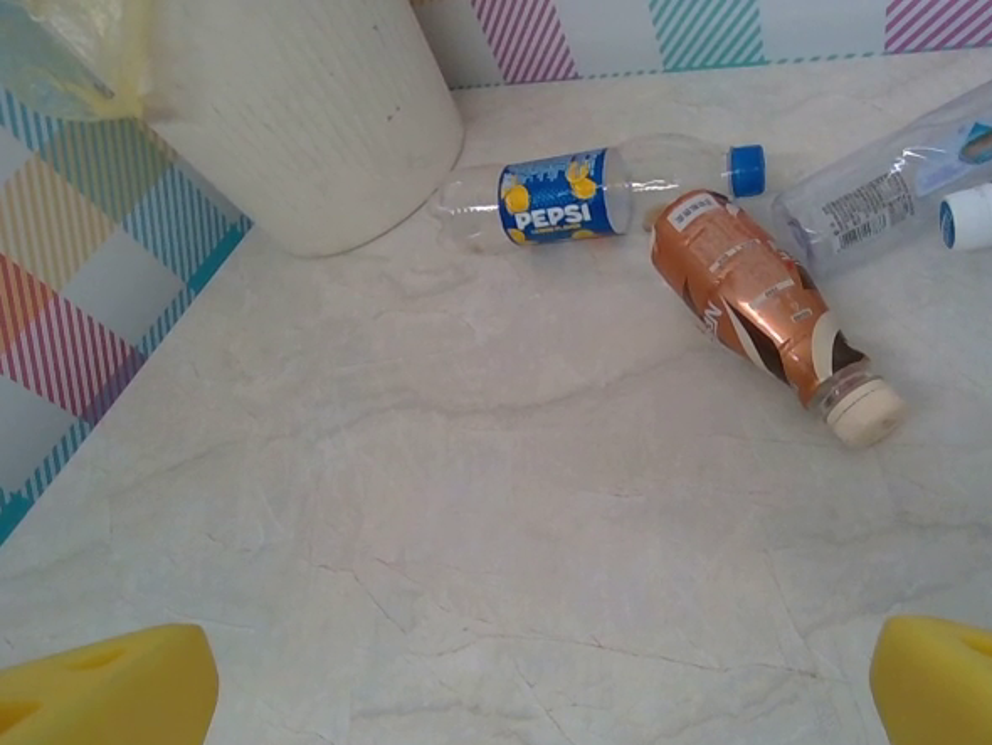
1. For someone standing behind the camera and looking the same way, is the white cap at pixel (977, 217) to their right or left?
right
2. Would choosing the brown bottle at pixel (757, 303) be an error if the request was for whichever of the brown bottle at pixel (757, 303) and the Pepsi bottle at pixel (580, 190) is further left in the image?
yes
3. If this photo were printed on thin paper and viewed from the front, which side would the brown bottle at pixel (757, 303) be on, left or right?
right
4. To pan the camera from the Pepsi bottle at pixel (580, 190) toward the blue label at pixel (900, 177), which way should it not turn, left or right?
left
